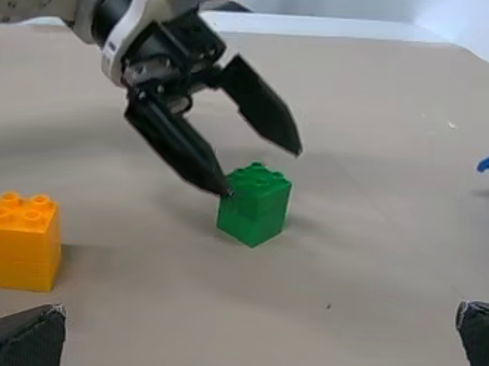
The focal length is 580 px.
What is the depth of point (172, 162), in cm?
32.7
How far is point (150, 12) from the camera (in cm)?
31.2
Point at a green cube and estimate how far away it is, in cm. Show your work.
Position in the image: (251, 215)
Edge pixels: (244, 241), (265, 168)
Apparent span = sqrt((265 - 244)^2 + (241 - 168)^2) = 76 px
Physical span ≈ 4.8 cm
Depth = focal length * physical span / apparent span = 580 * 4.8 / 76 = 36.6 cm
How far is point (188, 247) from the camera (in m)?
0.349
